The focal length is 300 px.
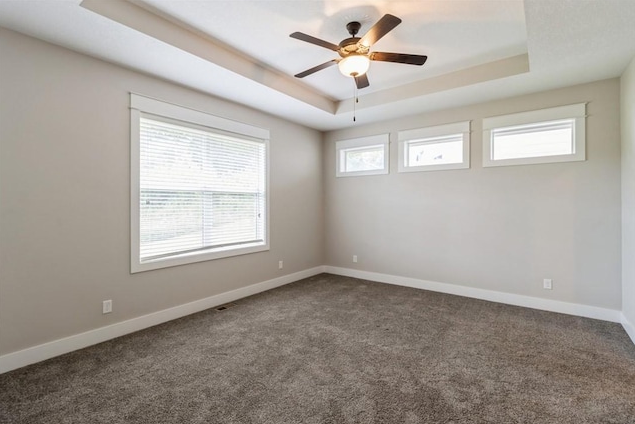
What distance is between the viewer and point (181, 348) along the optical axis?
2.71 metres

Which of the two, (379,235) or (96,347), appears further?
(379,235)

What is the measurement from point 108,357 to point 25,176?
5.45 ft

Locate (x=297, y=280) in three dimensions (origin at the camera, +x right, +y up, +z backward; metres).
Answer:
(-0.34, -1.18, -5.09)

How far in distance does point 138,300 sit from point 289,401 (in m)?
2.08

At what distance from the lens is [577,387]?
2128 millimetres

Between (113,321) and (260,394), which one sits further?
(113,321)

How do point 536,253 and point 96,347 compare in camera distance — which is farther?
point 536,253

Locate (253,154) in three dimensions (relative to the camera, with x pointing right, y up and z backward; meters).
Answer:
(-0.95, 0.86, -4.42)

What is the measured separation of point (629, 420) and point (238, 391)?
8.13 feet

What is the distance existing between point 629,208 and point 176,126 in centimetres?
492

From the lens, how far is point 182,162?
3549 mm

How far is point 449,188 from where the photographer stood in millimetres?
4363

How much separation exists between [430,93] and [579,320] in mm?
3144

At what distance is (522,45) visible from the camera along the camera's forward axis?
9.70 ft

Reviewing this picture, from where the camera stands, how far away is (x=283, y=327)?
3.17 meters

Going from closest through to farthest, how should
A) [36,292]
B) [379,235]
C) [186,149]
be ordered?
[36,292] → [186,149] → [379,235]

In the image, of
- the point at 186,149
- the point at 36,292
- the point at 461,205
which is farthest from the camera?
the point at 461,205

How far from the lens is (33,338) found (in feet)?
8.08

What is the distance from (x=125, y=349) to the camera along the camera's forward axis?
2689mm

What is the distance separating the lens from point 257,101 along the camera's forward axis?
401cm

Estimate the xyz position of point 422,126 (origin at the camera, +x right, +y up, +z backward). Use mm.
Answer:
(1619, 1319, -4571)

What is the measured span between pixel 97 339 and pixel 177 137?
2.24m
